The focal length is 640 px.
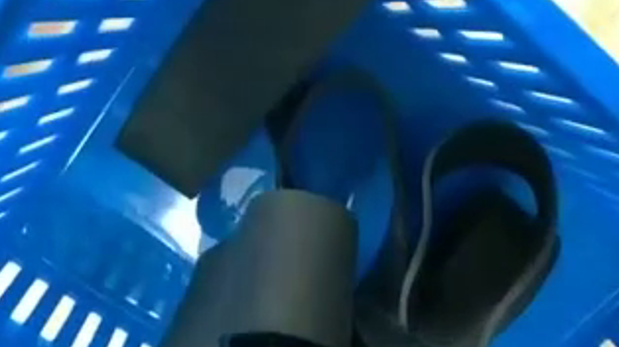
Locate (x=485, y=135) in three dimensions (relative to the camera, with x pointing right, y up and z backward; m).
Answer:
(0.034, 0.007, -0.127)

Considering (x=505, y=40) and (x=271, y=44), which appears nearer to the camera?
(x=505, y=40)

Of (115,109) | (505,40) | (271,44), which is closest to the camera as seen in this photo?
(505,40)

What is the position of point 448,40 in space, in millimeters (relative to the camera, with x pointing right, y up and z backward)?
(24, 23, -113)

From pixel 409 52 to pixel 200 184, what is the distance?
0.048 meters

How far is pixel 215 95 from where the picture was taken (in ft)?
0.370

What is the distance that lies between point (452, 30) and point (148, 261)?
0.273ft

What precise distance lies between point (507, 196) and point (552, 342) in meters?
0.045

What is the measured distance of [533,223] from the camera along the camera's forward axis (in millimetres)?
131

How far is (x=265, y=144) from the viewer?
135mm

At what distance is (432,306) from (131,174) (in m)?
0.069

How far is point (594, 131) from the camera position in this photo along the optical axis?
92 mm

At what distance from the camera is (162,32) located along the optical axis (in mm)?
126

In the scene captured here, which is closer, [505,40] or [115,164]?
[505,40]

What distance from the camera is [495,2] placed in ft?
0.243

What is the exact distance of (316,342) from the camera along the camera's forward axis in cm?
8.5

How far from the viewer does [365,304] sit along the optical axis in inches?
4.06

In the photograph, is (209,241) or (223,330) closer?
(223,330)

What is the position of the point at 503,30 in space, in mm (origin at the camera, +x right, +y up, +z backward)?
(24, 17, -81)

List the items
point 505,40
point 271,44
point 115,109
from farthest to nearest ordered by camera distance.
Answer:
point 115,109 > point 271,44 > point 505,40

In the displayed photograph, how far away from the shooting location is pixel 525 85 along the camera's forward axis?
0.331 ft

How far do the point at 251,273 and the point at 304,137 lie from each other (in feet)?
0.144
